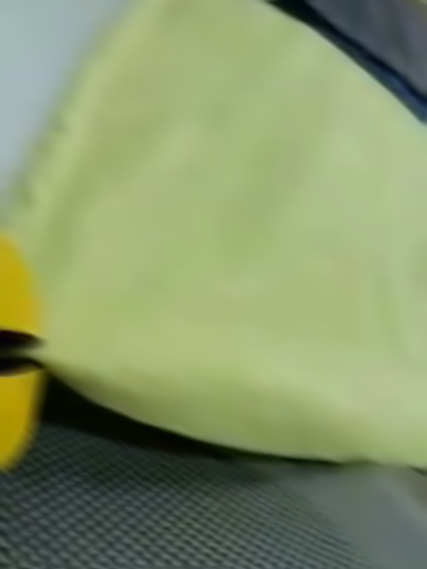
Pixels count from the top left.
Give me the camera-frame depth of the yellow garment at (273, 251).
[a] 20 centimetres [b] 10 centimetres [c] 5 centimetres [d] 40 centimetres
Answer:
a
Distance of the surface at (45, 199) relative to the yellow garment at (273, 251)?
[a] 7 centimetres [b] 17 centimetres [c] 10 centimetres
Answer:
c
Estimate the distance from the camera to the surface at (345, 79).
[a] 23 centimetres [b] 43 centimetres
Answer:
a
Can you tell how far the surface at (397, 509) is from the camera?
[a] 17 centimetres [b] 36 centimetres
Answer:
a
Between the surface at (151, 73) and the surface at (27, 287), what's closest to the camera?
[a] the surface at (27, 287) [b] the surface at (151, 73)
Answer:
a
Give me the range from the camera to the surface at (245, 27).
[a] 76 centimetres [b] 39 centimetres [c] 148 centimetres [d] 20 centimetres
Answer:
d
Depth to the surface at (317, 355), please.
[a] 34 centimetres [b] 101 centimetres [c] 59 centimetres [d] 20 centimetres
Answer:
d
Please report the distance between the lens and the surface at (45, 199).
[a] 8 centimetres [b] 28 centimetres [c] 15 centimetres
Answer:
c
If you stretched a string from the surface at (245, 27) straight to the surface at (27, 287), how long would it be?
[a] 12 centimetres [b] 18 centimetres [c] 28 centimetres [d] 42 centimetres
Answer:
b
